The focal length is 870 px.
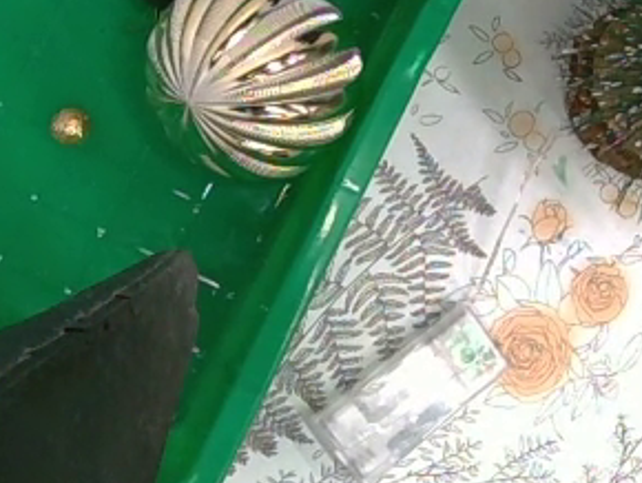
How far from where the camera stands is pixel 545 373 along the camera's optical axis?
0.371 m

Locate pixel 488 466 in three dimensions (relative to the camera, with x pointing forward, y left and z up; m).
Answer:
(0.368, -0.071, -0.094)

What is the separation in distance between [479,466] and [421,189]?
0.119 meters

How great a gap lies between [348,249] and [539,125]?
0.329 feet

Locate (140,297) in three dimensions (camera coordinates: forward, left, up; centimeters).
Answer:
(13.0, 2.5, -0.8)

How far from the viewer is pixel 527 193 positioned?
0.370 meters

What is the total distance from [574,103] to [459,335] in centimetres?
11.5

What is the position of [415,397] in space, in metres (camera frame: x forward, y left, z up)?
(0.349, -0.038, -0.062)

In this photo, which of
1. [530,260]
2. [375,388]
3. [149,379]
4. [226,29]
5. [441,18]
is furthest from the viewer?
[530,260]

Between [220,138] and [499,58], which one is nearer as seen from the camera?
[220,138]

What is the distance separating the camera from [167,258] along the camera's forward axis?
0.143m

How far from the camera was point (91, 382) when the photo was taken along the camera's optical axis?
114 millimetres

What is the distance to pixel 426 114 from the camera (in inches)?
14.37

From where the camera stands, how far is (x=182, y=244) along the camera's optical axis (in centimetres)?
35.1

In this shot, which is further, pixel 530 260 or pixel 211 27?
pixel 530 260

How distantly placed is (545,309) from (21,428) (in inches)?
11.89

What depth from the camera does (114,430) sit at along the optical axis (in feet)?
0.400

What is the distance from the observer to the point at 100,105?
347 millimetres

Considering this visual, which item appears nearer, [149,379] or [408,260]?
[149,379]

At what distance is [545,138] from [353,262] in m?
0.101

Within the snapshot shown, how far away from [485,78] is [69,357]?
0.954 ft

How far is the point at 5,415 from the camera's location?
0.095m

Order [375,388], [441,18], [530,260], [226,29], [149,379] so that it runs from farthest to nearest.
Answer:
[530,260]
[375,388]
[441,18]
[226,29]
[149,379]
